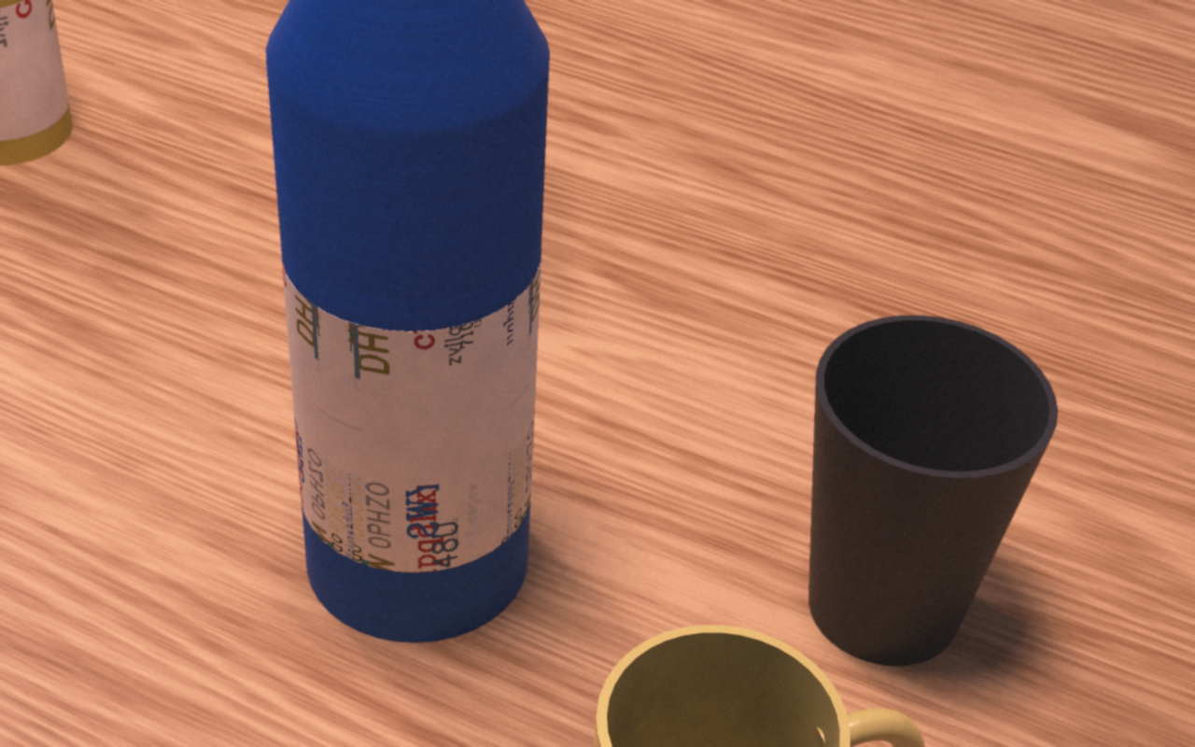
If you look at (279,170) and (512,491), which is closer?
(279,170)

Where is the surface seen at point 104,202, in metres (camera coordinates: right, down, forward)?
(-0.242, -0.084, 0.869)

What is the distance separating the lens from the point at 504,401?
2.006ft

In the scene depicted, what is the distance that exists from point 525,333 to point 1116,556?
0.925ft

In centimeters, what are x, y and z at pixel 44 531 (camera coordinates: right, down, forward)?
(-22.0, 6.3, 70.5)

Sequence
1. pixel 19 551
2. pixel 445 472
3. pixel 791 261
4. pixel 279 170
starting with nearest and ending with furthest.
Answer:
pixel 279 170 → pixel 445 472 → pixel 19 551 → pixel 791 261

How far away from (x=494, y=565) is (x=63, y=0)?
20.45 inches

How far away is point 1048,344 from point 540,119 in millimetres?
363

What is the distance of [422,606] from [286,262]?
14.9 centimetres

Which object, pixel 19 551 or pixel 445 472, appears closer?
pixel 445 472

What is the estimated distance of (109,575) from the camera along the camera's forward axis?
0.690m

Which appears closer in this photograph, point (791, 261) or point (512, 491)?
point (512, 491)

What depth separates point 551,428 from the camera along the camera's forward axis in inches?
30.16

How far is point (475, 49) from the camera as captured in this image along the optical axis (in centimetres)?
52.1

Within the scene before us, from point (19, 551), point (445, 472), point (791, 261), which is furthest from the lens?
point (791, 261)

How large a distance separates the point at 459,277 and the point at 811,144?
0.421 m

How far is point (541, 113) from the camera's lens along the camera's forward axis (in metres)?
0.553

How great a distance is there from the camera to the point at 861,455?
60.2 centimetres

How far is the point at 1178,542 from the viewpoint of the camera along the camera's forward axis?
73.5cm

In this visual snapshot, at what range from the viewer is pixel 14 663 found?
0.656m

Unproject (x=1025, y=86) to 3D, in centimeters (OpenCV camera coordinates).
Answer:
(24.1, -16.1, 99.6)

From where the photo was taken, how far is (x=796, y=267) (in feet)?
2.823

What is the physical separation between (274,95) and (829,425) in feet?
0.715
